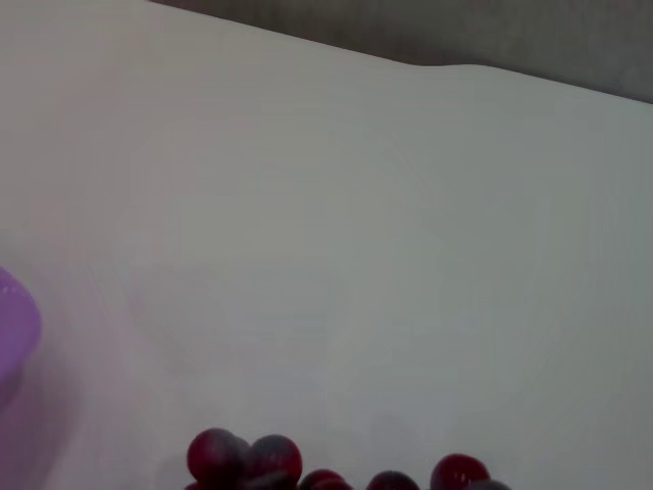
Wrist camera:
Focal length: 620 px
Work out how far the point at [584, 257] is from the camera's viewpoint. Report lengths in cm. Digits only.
34.4
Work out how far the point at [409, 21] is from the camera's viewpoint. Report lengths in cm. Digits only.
48.9
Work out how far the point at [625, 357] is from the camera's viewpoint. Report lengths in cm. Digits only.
29.6
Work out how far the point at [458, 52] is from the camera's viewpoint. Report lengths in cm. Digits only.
49.1
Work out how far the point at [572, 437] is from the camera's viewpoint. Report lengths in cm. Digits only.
26.4
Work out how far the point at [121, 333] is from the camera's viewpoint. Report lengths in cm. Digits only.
28.9
